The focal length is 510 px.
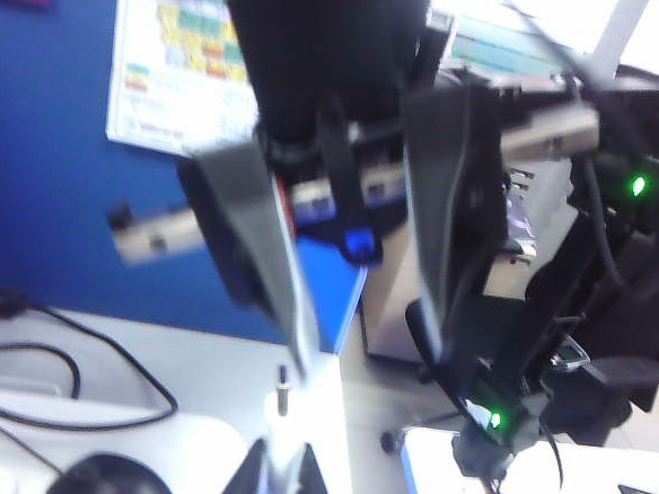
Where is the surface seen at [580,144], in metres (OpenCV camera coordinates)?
(0.089, -0.036, 0.182)

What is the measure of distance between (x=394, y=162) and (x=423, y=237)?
67mm

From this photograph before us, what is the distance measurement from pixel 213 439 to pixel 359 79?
405 mm

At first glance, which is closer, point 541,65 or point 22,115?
point 22,115

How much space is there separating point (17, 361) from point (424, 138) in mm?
586

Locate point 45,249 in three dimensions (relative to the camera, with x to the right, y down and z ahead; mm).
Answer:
(-343, 3, 625)

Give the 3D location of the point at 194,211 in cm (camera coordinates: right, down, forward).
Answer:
(-4.6, -1.2, 17.5)

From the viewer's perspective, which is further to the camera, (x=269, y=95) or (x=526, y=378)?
(x=526, y=378)

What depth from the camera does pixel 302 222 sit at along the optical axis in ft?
0.63

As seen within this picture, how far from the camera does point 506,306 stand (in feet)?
5.19

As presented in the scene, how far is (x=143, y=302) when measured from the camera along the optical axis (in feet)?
2.20

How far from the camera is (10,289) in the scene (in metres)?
0.65

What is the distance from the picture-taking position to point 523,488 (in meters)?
0.59

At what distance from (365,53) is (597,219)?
0.32m

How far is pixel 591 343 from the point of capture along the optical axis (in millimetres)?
1376

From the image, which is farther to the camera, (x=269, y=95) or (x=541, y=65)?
(x=541, y=65)

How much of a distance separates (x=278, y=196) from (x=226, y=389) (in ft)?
1.66

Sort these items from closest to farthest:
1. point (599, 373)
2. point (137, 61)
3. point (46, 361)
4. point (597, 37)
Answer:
1. point (137, 61)
2. point (46, 361)
3. point (599, 373)
4. point (597, 37)

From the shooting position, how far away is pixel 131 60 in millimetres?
512

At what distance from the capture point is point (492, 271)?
1640mm

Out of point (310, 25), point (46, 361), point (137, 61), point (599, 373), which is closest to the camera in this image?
point (310, 25)

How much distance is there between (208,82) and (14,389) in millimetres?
377

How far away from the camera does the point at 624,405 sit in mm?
1233
